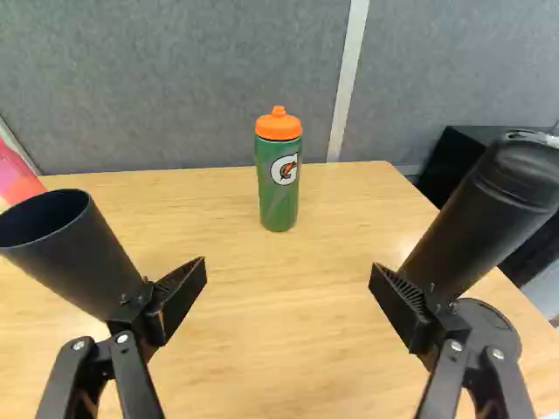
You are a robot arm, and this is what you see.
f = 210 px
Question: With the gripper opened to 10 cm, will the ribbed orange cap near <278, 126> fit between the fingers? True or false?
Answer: true

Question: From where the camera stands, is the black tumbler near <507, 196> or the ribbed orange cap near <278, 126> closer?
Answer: black tumbler

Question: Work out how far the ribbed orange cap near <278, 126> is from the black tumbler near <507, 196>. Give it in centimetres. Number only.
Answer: 25.7

